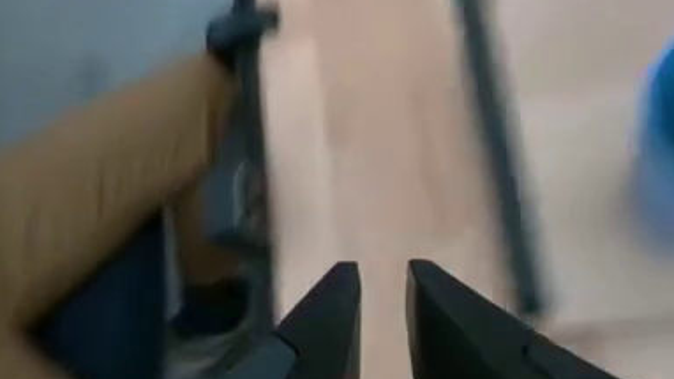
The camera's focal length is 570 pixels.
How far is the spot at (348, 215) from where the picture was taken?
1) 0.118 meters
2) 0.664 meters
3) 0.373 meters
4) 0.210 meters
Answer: 3) 0.373 meters
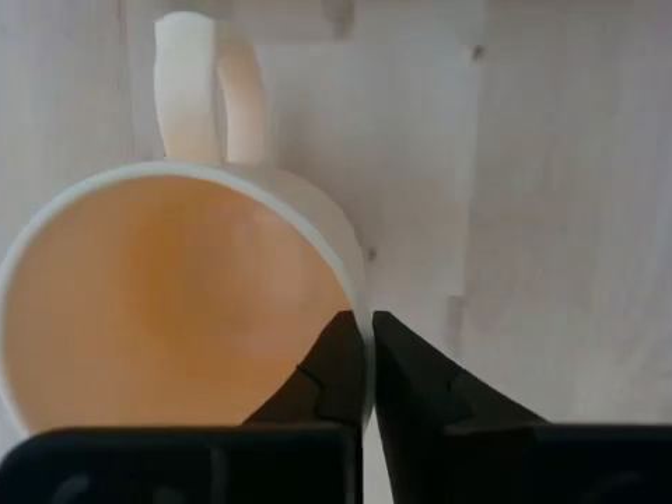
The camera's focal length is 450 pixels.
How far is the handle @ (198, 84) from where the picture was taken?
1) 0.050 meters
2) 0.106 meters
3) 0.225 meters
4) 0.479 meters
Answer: 2) 0.106 meters
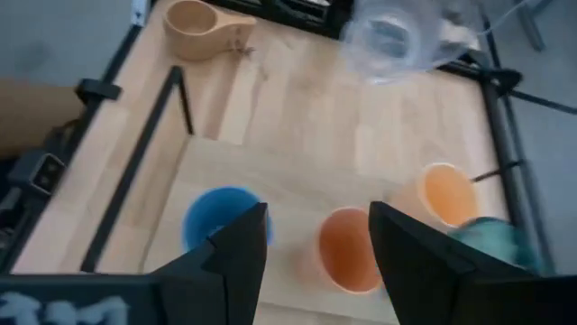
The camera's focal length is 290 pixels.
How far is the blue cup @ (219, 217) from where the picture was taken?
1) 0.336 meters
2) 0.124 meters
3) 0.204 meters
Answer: 1) 0.336 meters
